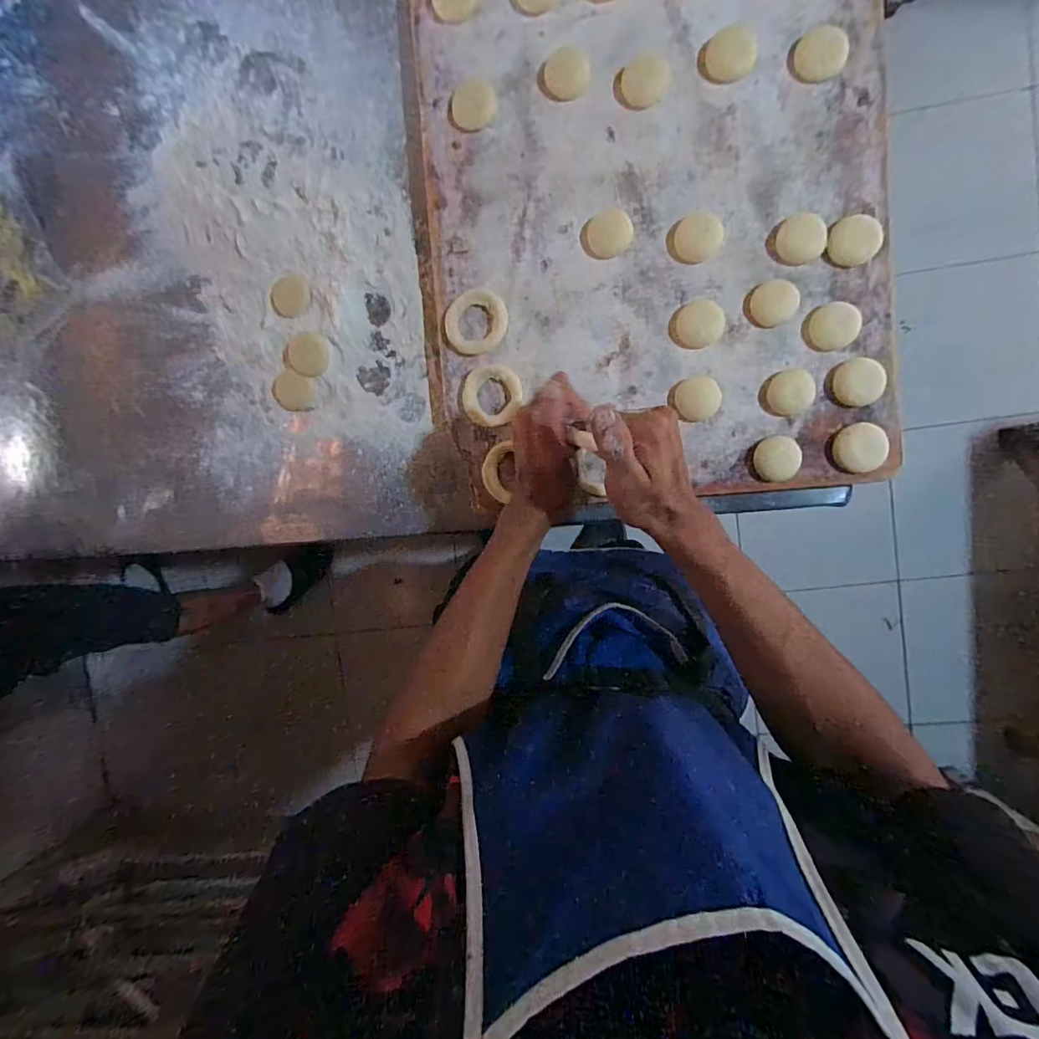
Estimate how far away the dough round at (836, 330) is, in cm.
45.3
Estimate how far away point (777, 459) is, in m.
0.459
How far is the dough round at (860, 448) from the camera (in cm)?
45.5
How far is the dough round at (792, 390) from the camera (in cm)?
45.9
